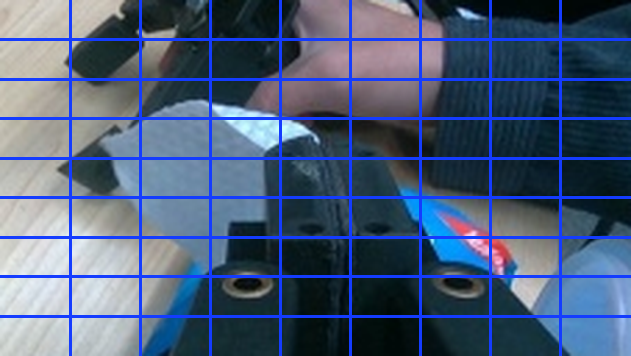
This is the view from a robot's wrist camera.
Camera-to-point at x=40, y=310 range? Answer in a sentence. Its depth is about 9.5 inches.
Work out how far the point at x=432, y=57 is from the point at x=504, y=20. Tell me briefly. Somewhere around 1.7 inches.
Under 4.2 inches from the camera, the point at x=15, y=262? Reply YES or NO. NO
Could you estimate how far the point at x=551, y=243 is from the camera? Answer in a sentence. The depth is 12.3 inches.
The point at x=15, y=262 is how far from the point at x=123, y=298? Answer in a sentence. It's about 2.0 inches.
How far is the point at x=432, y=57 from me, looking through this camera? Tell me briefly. 10.7 inches.
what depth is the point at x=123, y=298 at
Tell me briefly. Maybe 9.9 inches.
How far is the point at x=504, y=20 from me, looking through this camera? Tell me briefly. About 11.3 inches.
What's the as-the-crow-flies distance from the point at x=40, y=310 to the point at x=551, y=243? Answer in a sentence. That's roughly 9.6 inches.
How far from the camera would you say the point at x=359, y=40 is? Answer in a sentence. I'd say 10.7 inches.
